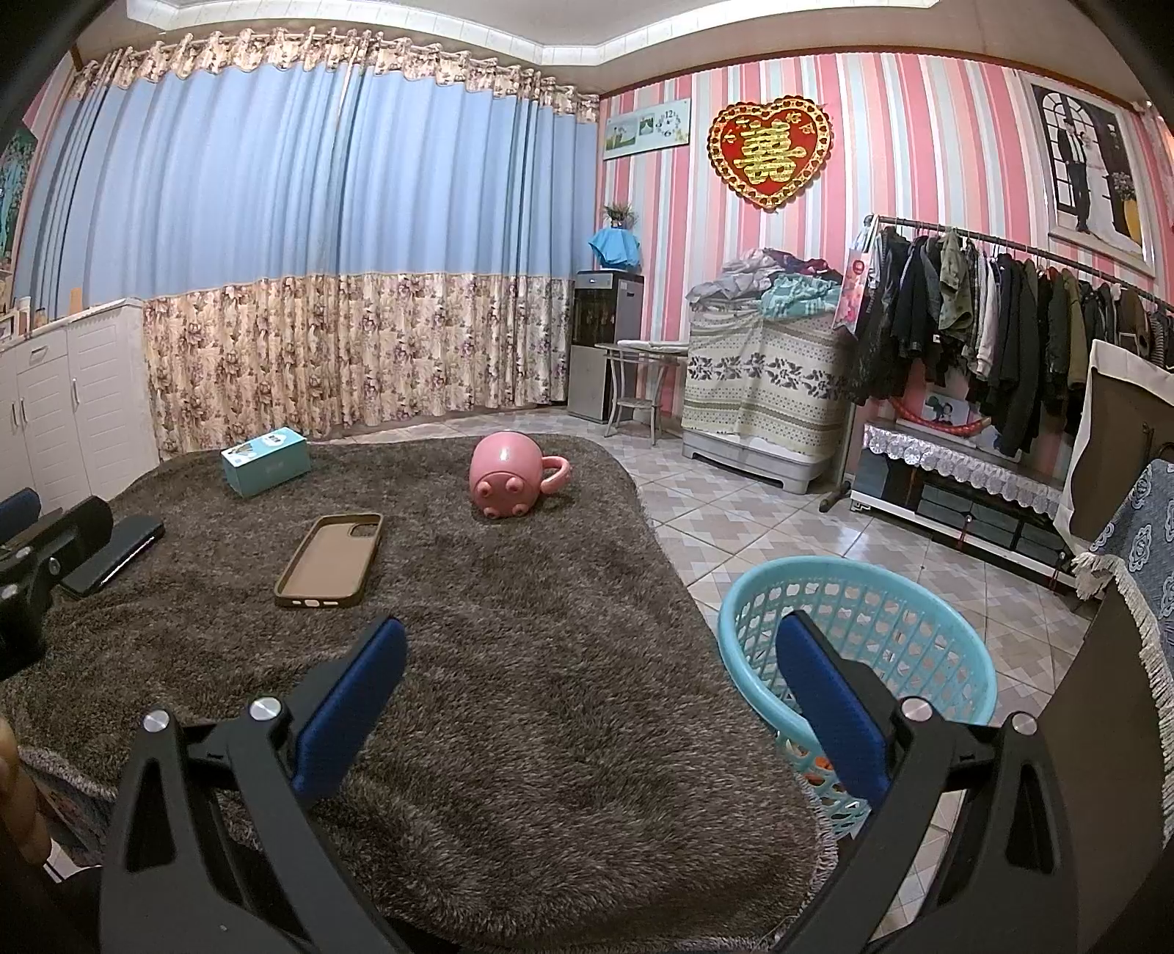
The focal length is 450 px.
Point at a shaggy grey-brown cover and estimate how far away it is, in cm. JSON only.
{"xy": [514, 698], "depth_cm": 23.3}
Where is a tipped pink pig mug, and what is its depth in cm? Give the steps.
Location: (514, 475)
Endpoints: (489, 517), (534, 442)
Span in pixels = sqrt((534 - 489)**2 + (517 - 442)**2) = 87 px
Actual span ~ 9.0 cm
Distance = focal length * actual span / span in pixels = 450 * 9.0 / 87 = 46.6 cm
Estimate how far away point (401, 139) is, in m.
1.90
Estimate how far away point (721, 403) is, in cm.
211.9
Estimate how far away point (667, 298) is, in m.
2.75
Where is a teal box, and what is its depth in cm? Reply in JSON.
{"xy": [265, 459], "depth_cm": 44.6}
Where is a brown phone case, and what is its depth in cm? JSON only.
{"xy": [330, 558], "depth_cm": 34.5}
